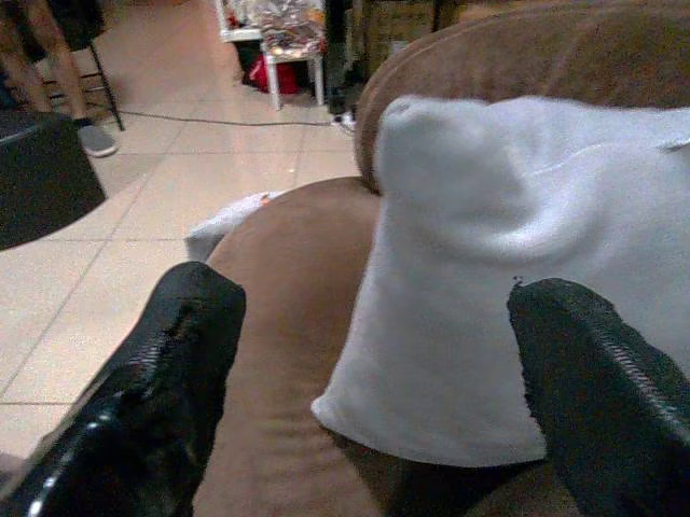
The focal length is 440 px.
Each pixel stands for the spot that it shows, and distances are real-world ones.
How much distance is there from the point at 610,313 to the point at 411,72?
2.297 feet

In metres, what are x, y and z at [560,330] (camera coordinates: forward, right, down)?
(0.083, 0.041, 0.014)

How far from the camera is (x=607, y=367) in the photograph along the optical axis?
69 mm

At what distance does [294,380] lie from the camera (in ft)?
1.600

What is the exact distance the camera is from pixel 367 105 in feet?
2.507

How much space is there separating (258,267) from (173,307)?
0.566 metres

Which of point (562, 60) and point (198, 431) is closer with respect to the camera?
point (198, 431)

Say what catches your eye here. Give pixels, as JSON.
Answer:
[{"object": "pillow", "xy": [518, 270]}]

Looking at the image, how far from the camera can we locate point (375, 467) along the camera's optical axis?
0.426 m

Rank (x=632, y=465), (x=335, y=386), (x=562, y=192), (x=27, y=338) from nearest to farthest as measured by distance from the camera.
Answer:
(x=632, y=465) < (x=562, y=192) < (x=335, y=386) < (x=27, y=338)

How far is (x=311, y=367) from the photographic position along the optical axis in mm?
498

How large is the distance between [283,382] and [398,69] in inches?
20.89

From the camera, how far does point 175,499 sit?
2.65 inches

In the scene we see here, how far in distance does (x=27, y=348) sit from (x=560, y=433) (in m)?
1.264

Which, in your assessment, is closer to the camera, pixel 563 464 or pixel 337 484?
pixel 563 464

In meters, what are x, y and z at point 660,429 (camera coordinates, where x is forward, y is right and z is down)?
(0.058, 0.042, 0.023)

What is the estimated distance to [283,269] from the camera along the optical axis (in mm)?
620

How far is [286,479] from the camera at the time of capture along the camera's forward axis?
1.374 ft
